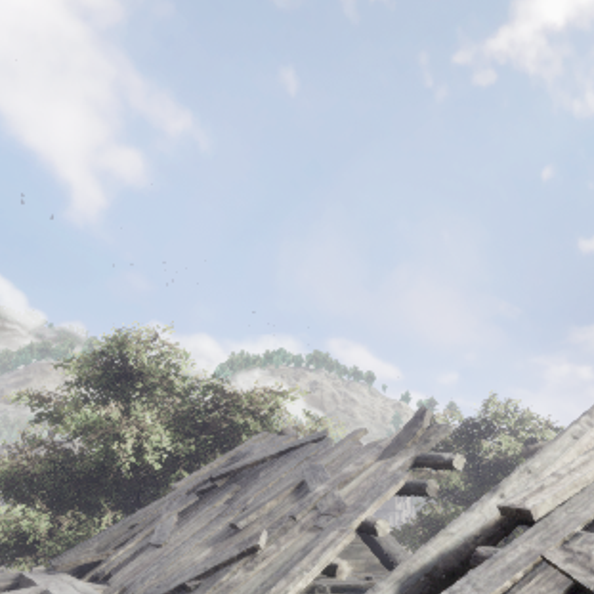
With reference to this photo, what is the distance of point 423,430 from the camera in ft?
29.4

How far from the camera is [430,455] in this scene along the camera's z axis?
8.31 metres

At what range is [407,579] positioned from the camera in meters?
4.90

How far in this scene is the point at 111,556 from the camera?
1134 centimetres

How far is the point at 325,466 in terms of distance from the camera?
33.0ft

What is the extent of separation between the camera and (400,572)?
4.99 metres

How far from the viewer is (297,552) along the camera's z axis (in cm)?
754

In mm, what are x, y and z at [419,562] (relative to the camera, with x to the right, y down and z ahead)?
(1077, 2363, 5041)

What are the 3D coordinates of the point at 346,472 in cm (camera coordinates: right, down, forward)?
(79, 275, 909)

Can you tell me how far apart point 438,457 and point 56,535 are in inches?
521

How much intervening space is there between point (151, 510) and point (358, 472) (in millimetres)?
5823

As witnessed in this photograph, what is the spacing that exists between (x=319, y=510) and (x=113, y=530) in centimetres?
606

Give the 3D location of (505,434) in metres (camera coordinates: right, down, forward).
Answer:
(10.94, 7.38, 30.02)

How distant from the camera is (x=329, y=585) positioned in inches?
385

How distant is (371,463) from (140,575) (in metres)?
4.05

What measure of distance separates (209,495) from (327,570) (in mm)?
5600

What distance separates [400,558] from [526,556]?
30.3ft

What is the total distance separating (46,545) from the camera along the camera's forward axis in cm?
1641
